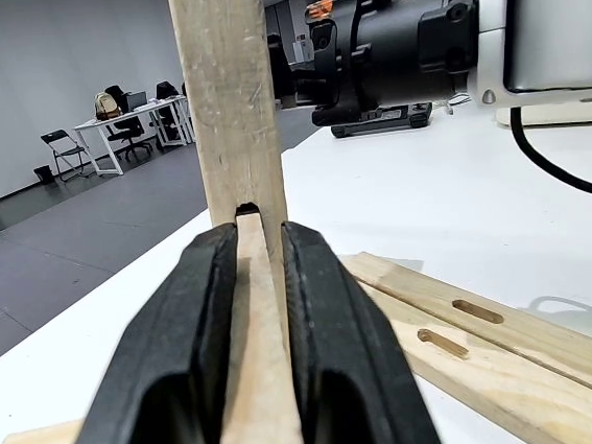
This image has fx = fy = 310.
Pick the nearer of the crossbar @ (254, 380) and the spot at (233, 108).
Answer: the crossbar @ (254, 380)
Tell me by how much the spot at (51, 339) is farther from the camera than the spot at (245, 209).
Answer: about 0.230 m
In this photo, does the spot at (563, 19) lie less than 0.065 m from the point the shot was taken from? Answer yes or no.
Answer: no
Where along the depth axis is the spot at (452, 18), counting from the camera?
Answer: about 0.148 m
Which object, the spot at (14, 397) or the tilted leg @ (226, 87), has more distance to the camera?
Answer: the spot at (14, 397)
